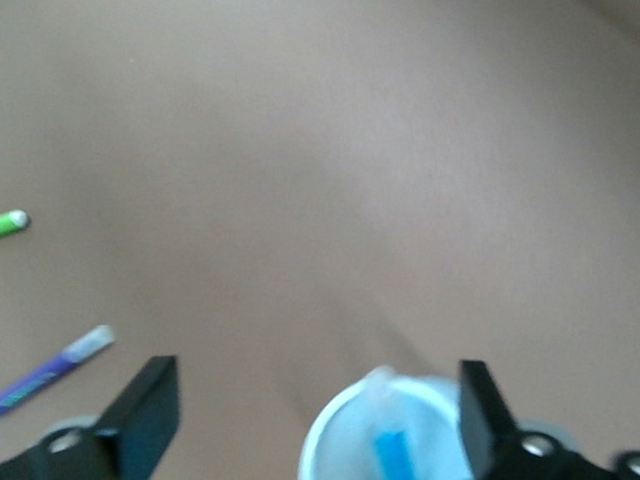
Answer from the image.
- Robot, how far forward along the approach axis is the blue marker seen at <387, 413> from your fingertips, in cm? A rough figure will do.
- 12 centimeters more.
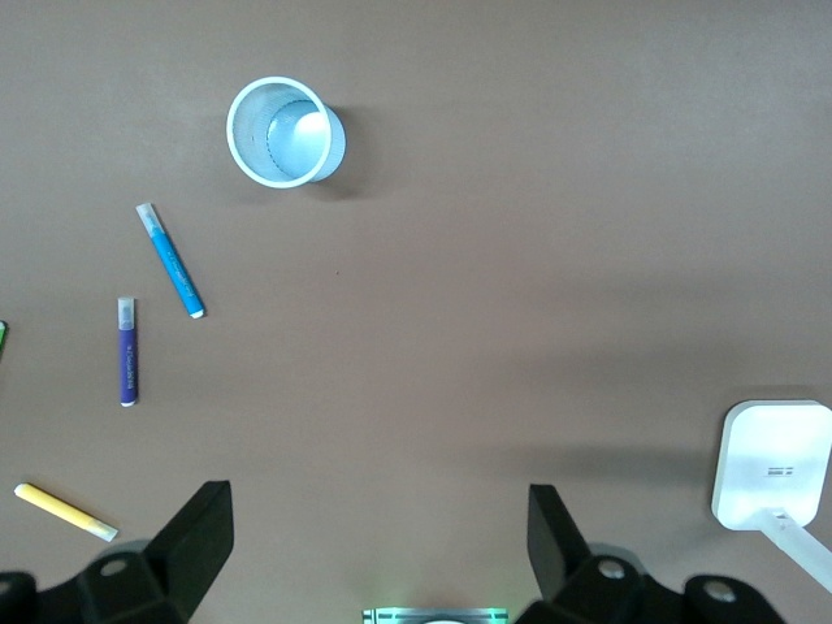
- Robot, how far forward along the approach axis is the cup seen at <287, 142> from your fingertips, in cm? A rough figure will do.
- 38 centimeters more.
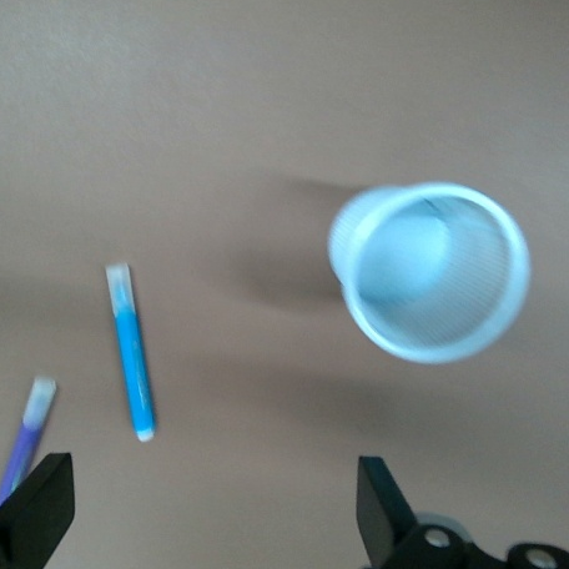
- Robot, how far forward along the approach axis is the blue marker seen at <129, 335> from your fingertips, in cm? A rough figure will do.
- 19 centimeters more.
